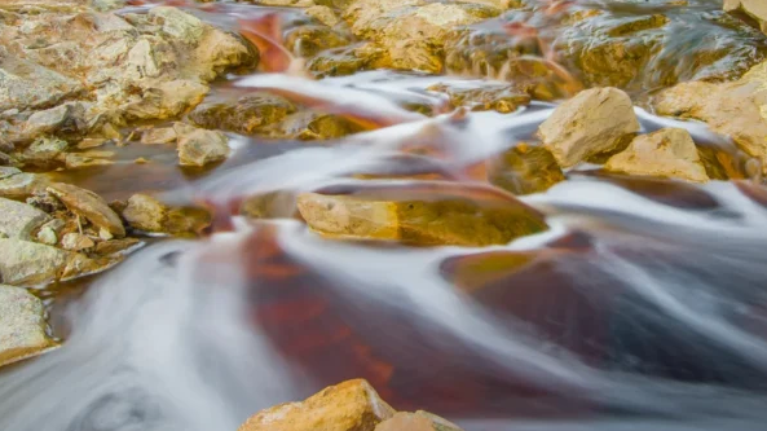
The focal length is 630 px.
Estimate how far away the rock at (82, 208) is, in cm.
319.9
